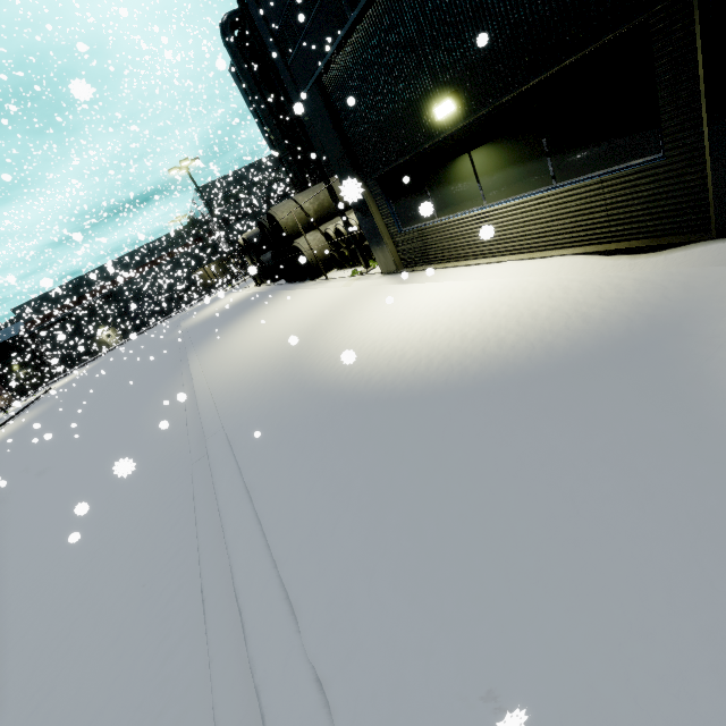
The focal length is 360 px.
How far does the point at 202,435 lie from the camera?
6859mm

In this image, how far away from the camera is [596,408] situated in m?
2.84

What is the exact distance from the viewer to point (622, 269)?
201 inches

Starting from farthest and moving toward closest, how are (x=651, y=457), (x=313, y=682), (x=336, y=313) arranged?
(x=336, y=313) → (x=651, y=457) → (x=313, y=682)

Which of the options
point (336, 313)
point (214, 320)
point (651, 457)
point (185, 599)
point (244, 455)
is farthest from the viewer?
point (214, 320)

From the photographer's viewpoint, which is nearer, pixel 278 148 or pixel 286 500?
pixel 286 500

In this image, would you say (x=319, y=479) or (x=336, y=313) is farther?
(x=336, y=313)

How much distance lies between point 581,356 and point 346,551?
108 inches

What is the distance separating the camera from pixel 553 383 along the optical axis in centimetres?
331

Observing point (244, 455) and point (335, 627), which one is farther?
point (244, 455)

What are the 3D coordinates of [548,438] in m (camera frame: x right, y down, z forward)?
(1.44, 0.58, 2.81)

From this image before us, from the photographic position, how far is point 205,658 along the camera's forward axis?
2.86 metres

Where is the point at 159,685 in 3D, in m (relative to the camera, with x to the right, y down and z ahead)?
(-1.60, 2.54, 2.85)

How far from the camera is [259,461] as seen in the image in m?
4.59

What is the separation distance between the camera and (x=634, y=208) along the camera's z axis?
5.06 meters

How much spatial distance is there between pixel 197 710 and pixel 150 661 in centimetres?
85

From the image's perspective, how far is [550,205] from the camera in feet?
19.7

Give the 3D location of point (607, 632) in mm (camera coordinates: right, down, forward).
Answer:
(1146, 1263, 1701)

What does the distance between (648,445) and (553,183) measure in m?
5.02

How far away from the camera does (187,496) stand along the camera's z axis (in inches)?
207

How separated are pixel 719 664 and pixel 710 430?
1.36m

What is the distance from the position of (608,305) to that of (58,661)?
22.2ft

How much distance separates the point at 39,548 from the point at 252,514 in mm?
5243
